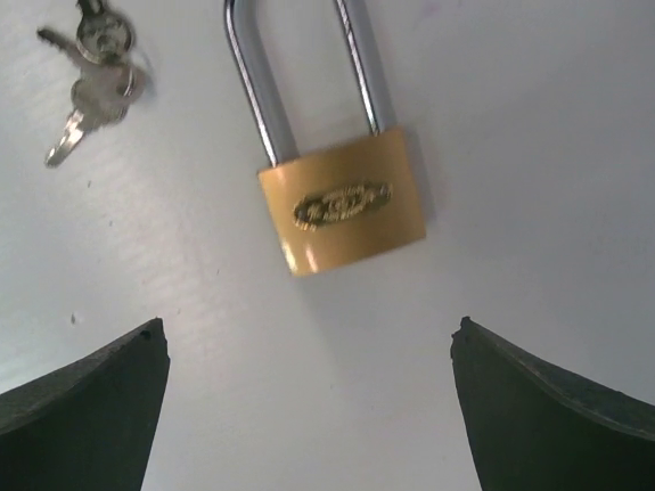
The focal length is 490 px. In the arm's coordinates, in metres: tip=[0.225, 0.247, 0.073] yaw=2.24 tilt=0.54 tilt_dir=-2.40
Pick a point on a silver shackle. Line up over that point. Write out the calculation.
Silver shackle: at (246, 48)
Where the gripper would land: (317, 271)
Offset right in the picture ≈ -0.027 m
Offset up in the picture ≈ 0.083 m
Picture right, in the arm's axes = (cos(yaw), sin(yaw)) = (cos(2.24), sin(2.24)) = (-0.620, 0.784)
Picture up, in the arm's axes = (-sin(yaw), cos(yaw)) = (-0.784, -0.620)
Move = offset right × picture right + offset up × picture up = -0.027 × (-0.620, 0.784) + 0.083 × (-0.784, -0.620) = (-0.048, -0.073) m
Goal = tip + move = (0.225, 0.247) + (-0.048, -0.073) = (0.177, 0.174) m
Distance to move = √((-0.048)² + (-0.073)²) = 0.087 m
Lined up to begin with (within 0.02 m)? 0.087 ≥ 0.02, so no
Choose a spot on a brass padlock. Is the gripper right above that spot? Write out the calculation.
Brass padlock: at (341, 193)
Where the gripper would land: (317, 271)
Offset right in the picture ≈ 0.008 m
Offset up in the picture ≈ 0.032 m
Picture right, in the arm's axes = (cos(yaw), sin(yaw)) = (cos(2.24), sin(2.24)) = (-0.620, 0.784)
Picture up, in the arm's axes = (-sin(yaw), cos(yaw)) = (-0.784, -0.620)
Move = offset right × picture right + offset up × picture up = 0.008 × (-0.620, 0.784) + 0.032 × (-0.784, -0.620) = (-0.030, -0.014) m
Goal = tip + move = (0.225, 0.247) + (-0.030, -0.014) = (0.195, 0.233) m
Distance to move = √((-0.030)² + (-0.014)²) = 0.033 m
Lined up (within 0.02 m)? 0.033 ≥ 0.02, so no
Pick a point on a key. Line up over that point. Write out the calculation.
Key: at (96, 114)
Where the gripper would land: (317, 271)
Offset right in the picture ≈ -0.087 m
Offset up in the picture ≈ 0.060 m
Picture right, in the arm's axes = (cos(yaw), sin(yaw)) = (cos(2.24), sin(2.24)) = (-0.620, 0.784)
Picture up, in the arm's axes = (-sin(yaw), cos(yaw)) = (-0.784, -0.620)
Move = offset right × picture right + offset up × picture up = -0.087 × (-0.620, 0.784) + 0.060 × (-0.784, -0.620) = (0.007, -0.105) m
Goal = tip + move = (0.225, 0.247) + (0.007, -0.105) = (0.232, 0.142) m
Distance to move = √(0.007² + (-0.105)²) = 0.105 m
Lined up to begin with (within 0.02 m)? 0.105 ≥ 0.02, so no
